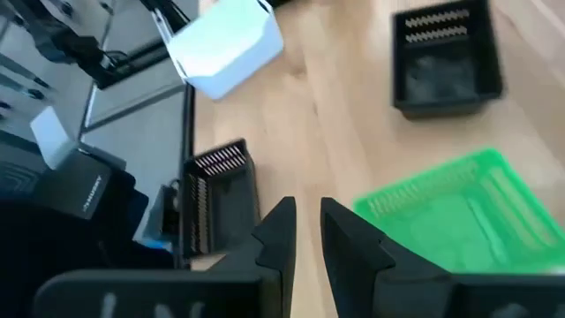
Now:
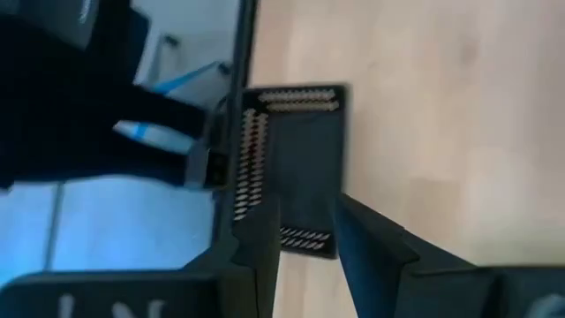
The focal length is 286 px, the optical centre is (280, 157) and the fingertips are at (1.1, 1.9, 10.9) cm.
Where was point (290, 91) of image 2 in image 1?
[215, 153]
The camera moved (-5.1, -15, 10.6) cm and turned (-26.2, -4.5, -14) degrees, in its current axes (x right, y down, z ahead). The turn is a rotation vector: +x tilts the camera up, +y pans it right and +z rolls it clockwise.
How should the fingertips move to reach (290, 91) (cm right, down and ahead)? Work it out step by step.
Same point in image 1: (215, 153)
Lens distortion: small
Corrected for the turn = (215, 153) rotated by (26.2, 4.5, 14) degrees = (252, -2)
Shift in y = -2 − 91 = -93 px
Pixels from centre = -2 − 157 = -159 px
Depth = (focal length × move down − pixels from centre × move ahead) / shift = (286 × (-15) − (-159) × 10.6) / (-93) = (-4290 − (-1685.4)) / (-93) = -2604.6 / (-93) = 28.0 cm
Right of the camera = (x − centre x) × depth / focal length = (290 − 280) × 28.0 / 286 = 1.0 cm
Down from the camera = (y − centre y) × depth / focal length = (91 − 157) × 28.0 / 286 = -6.5 cm
From the fingertips = (right, down, depth) − fingertips = (1.0, -6.5, 28.0) − (1.1, 1.9, 10.9) = (-0.1, -8.4, 17.1) cm
Is that point where the fingertips would close? no
